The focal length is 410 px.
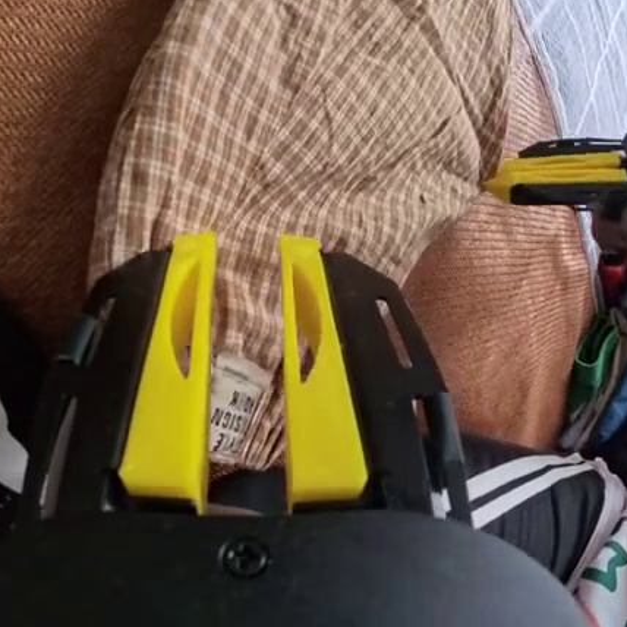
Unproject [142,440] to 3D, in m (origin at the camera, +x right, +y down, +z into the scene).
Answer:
(-0.030, 0.024, 0.069)

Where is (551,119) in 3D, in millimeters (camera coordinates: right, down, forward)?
(351, -256, 497)

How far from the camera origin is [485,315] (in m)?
0.467

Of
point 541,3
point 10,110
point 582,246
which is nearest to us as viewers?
point 10,110

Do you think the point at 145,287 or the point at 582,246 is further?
the point at 582,246

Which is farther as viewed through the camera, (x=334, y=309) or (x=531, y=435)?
(x=531, y=435)

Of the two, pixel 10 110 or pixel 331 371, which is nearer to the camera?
pixel 331 371

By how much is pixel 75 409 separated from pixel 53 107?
0.565 feet

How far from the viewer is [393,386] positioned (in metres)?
0.083

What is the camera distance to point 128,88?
7.06 inches

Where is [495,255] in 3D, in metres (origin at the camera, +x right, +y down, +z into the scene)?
(0.212, -0.060, 0.455)

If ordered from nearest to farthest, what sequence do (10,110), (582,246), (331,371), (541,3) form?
(331,371), (10,110), (541,3), (582,246)

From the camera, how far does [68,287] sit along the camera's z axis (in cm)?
19.1

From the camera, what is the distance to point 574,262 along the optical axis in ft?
2.072

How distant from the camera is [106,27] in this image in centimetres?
16.2

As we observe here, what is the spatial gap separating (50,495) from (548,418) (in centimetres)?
80.5

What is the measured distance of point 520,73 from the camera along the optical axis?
0.426 m

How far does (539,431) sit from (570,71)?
604 mm

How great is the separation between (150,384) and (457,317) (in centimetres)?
39.7

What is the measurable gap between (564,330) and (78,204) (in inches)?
28.78

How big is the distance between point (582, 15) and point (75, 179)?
34.63 inches

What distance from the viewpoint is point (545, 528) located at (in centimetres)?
30.1

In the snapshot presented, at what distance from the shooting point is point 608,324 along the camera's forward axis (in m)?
0.726
